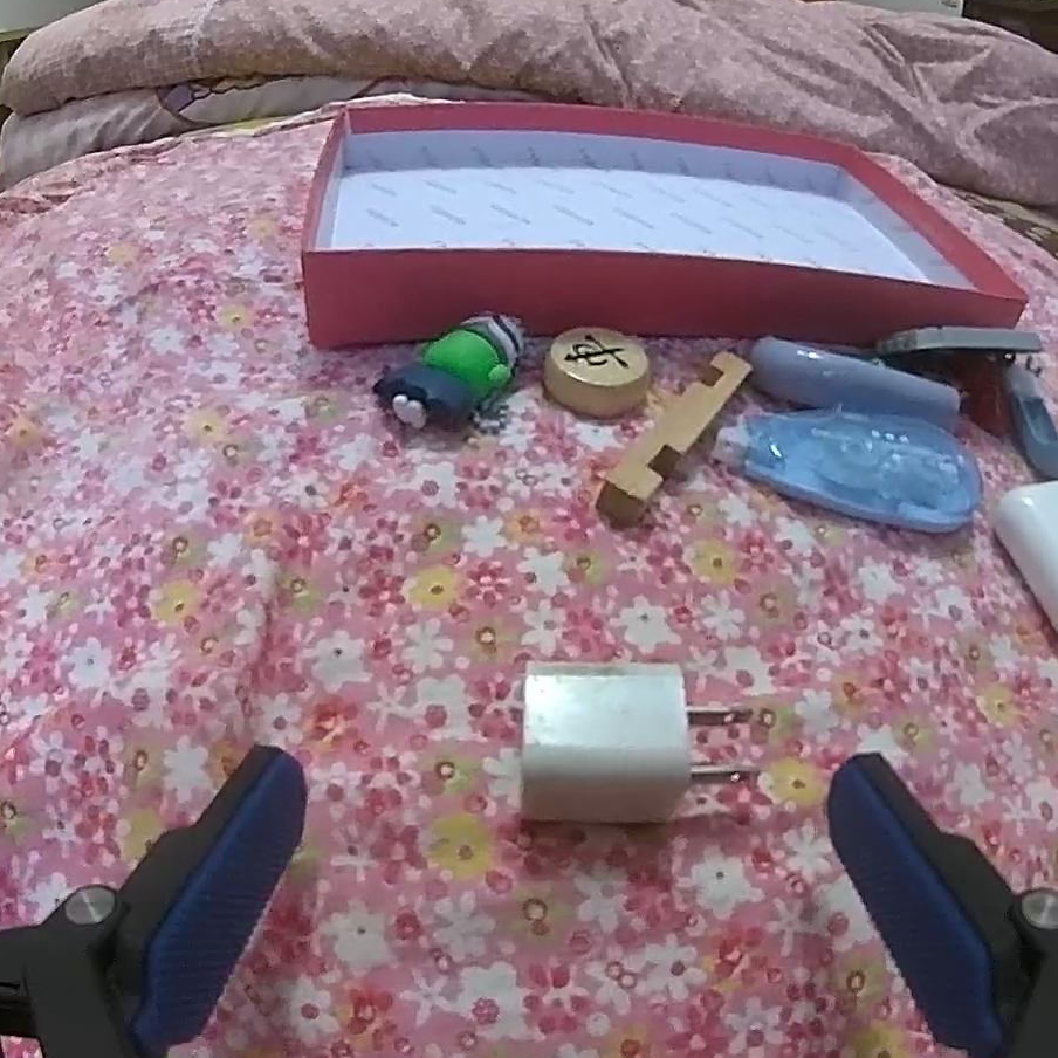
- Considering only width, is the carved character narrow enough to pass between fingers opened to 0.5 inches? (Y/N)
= N.
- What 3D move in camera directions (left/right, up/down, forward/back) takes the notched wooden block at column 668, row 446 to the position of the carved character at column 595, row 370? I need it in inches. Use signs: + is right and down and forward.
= [-0.7, -0.9, +0.6]
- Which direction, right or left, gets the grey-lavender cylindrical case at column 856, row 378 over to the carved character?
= left
